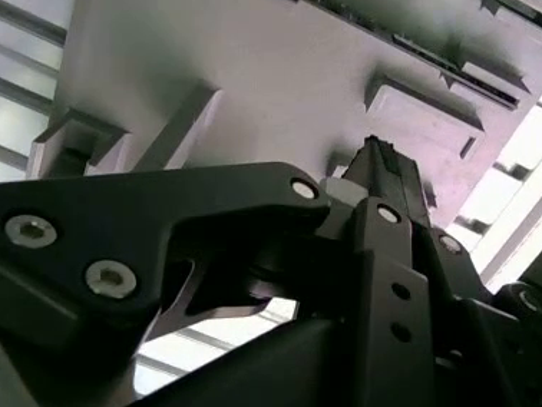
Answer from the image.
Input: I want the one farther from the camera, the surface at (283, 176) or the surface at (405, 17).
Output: When the surface at (283, 176) and the surface at (405, 17) are compared by camera distance, the farther is the surface at (405, 17).
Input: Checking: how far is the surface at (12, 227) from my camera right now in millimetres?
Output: The range from the camera to the surface at (12, 227) is 80mm.
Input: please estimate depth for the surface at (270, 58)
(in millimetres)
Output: Measured from the camera, the surface at (270, 58) is 273mm away.
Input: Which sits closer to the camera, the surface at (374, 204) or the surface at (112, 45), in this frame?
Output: Comparing the surface at (374, 204) and the surface at (112, 45), the smaller distance from the camera belongs to the surface at (374, 204).
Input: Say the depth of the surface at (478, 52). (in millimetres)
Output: From where the picture was taken, the surface at (478, 52) is about 257mm away.
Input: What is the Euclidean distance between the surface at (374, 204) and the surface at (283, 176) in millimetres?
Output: The actual distance between the surface at (374, 204) and the surface at (283, 176) is close to 23mm.
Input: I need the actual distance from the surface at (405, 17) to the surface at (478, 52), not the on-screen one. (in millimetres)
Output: Straight-line distance, the surface at (405, 17) to the surface at (478, 52): 38mm.
